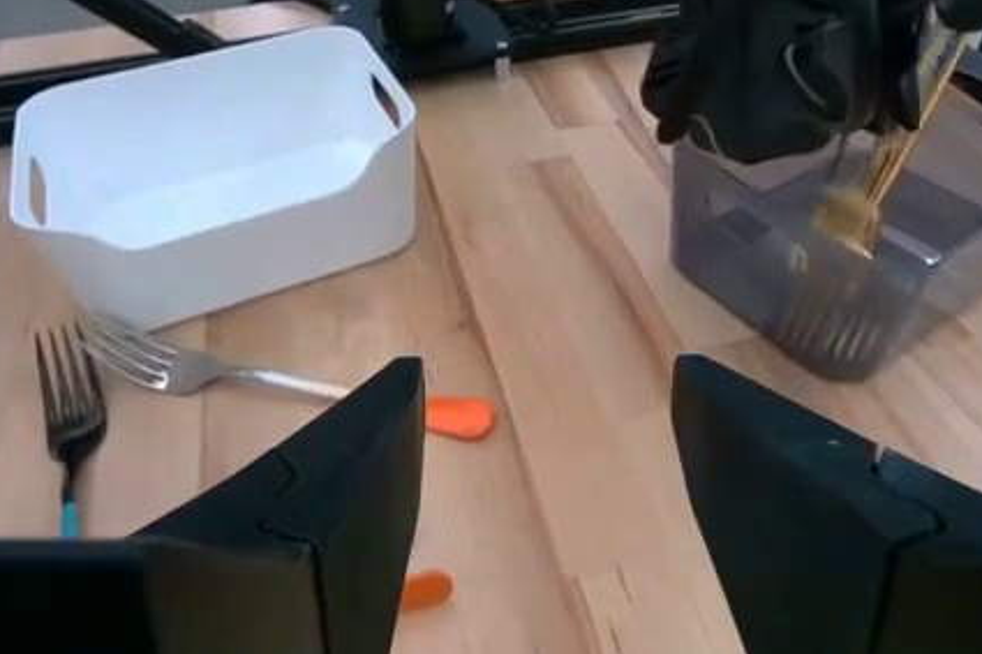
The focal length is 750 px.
**Question:** If a hook dragged the orange-handled fork located at (x=174, y=368) horizontally until it reached the nearer side edge of the picture, would it move left or right?
**Answer:** Left

**Question:** An arm moving in from the image's left side grabs the first object it reaches horizontally. Which is it, the dark fork located at (x=65, y=366) or the orange handle located at (x=460, y=414)?
**Answer:** The dark fork

**Question:** If the camera were level and pointing due north, would the blue handle located at (x=70, y=507) be toward the west or east?
**Answer:** West

**Question:** Were the orange handle located at (x=460, y=414) swapped with the blue handle located at (x=70, y=507), would the orange handle located at (x=460, y=414) move toward the left side of the frame?
**Answer:** Yes

